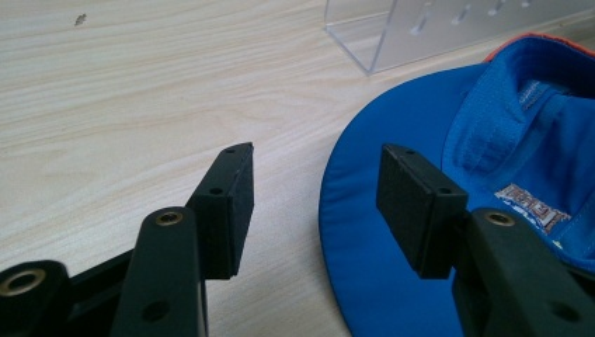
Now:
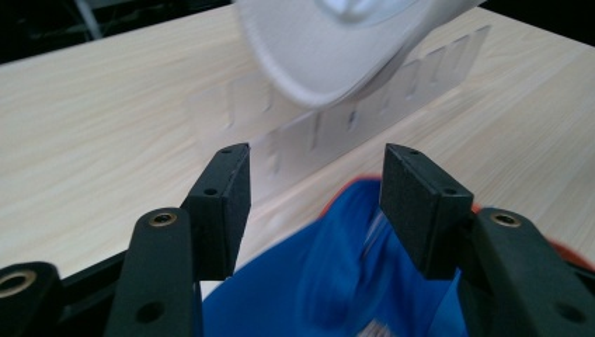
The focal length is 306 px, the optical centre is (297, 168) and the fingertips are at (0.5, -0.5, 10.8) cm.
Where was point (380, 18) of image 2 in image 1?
out of view
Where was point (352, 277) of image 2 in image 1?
[518, 122]
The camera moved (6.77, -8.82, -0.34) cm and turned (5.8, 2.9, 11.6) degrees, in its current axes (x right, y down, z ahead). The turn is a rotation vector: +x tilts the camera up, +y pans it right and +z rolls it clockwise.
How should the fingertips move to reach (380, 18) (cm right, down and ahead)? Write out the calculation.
Same point in image 1: out of view, so can't triangulate
Depth by eye ≈ 18.6 cm
Right of the camera = (x − centre x) × depth / focal length = (380 − 297) × 18.6 / 306 = 5.0 cm
Down from the camera = (y − centre y) × depth / focal length = (18 − 168) × 18.6 / 306 = -9.1 cm
Offset = (right, down, depth) − fingertips = (5.0, -9.1, 18.6) − (0.5, -0.5, 10.8) = (4.5, -8.6, 7.8) cm
Between the fingers? no
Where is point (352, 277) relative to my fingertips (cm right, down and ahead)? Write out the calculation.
Same point in image 1: (518, 122)
Lens distortion: small
With the camera's turn undone = (518, 122) rotated by (-5.8, -2.9, -11.6) degrees = (482, 114)
Parallax in y = 114 − 277 = -163 px
Pixels from centre = 114 − 168 = -54 px
Depth = (focal length × move down − pixels from centre × move ahead) / parallax = (306 × (-8.82) − (-54) × (-0.34)) / (-163) = (-2698.92 − 18.36) / (-163) = -2717.28 / (-163) = 16.7 cm
Right of the camera = (x − centre x) × depth / focal length = (352 − 297) × 16.7 / 306 = 3.0 cm
Down from the camera = (y − centre y) × depth / focal length = (277 − 168) × 16.7 / 306 = 5.9 cm
Offset = (right, down, depth) − fingertips = (3.0, 5.9, 16.7) − (0.5, -0.5, 10.8) = (2.5, 6.4, 5.9) cm
Between the fingers? no
